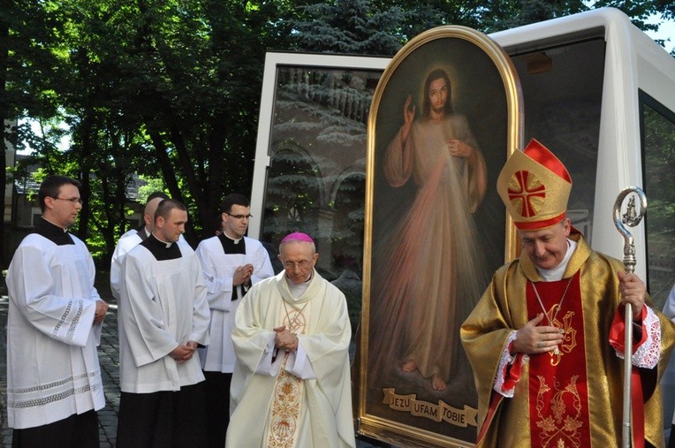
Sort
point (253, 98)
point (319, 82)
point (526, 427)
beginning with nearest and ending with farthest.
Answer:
point (526, 427) < point (319, 82) < point (253, 98)

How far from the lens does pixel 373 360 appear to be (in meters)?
6.05

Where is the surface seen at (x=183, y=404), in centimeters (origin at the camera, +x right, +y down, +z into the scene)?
(-114, 133, 620)

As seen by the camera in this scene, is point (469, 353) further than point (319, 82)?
No

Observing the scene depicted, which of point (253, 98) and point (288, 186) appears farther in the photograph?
point (253, 98)

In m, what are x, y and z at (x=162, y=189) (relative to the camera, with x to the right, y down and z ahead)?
(-7.73, -1.52, 37.06)

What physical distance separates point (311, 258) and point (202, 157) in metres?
18.2

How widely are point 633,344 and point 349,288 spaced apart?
450 cm

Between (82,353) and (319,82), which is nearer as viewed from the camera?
(82,353)

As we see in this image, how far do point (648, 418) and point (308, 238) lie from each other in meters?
2.46

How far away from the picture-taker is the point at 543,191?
11.9 feet

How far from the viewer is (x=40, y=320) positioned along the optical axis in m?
5.48

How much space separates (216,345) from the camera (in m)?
6.80

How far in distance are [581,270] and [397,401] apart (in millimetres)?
2455

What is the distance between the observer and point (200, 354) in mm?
6922

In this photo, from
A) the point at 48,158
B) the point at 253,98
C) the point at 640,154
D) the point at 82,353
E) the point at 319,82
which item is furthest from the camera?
the point at 48,158

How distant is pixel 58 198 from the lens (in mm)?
5648

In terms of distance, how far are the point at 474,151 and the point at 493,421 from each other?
201 cm

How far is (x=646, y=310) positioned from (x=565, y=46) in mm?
2688

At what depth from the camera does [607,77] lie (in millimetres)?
4930

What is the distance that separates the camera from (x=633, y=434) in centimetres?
351

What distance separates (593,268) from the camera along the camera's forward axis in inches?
146

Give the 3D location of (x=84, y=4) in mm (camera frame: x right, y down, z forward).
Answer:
(-6599, -5712, 21906)
